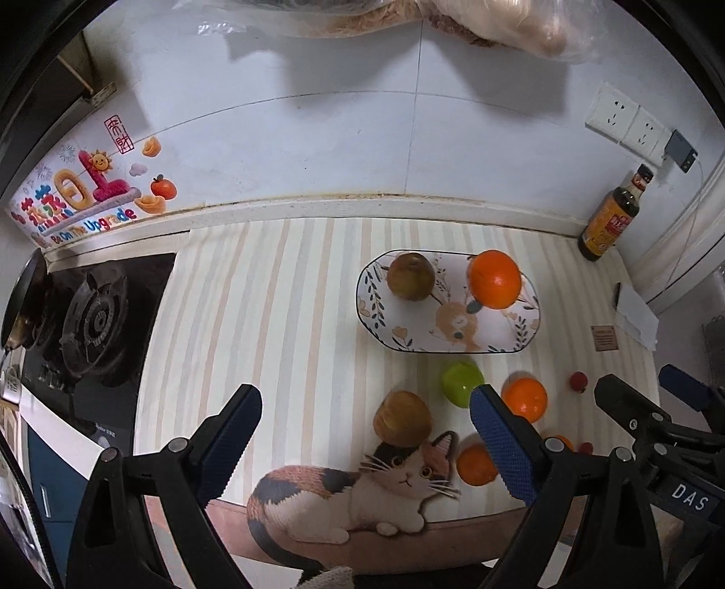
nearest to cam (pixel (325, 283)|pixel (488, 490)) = pixel (488, 490)
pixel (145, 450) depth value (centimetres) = 29
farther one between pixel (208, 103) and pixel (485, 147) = pixel (485, 147)
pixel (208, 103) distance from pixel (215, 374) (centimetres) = 38
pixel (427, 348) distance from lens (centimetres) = 34
